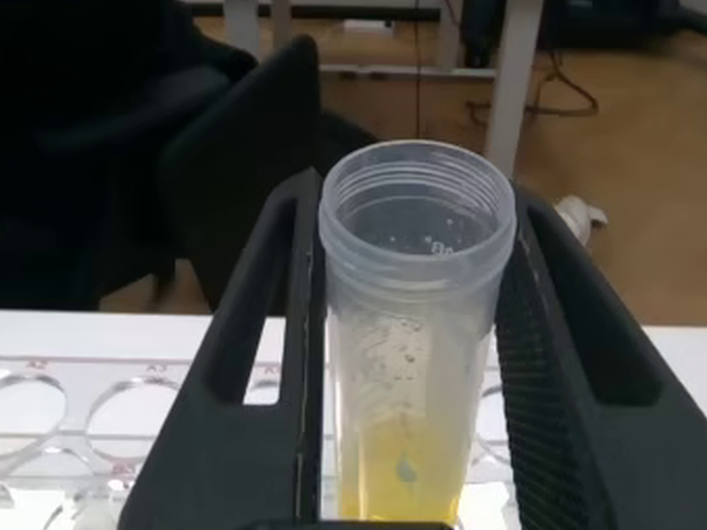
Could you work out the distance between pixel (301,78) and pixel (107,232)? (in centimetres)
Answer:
~27.9 centimetres
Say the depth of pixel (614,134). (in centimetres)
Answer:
Approximately 209.2 centimetres.
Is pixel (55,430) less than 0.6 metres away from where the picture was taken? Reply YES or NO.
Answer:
YES
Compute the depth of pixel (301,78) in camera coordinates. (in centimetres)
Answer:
It's about 74.7 centimetres away.
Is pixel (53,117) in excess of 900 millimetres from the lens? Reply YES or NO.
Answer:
NO
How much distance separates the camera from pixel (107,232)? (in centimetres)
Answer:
It's about 60.9 centimetres away.
